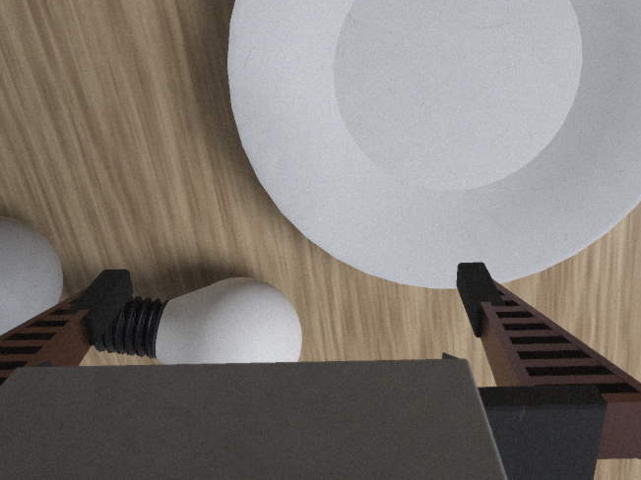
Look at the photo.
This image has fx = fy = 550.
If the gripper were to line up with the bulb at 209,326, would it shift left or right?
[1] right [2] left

2

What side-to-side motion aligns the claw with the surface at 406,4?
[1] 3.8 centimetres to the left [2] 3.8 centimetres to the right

2

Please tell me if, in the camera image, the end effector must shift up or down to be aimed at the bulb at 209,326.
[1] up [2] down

2

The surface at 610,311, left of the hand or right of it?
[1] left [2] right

2

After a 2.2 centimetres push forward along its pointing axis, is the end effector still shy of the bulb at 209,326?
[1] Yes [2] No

1

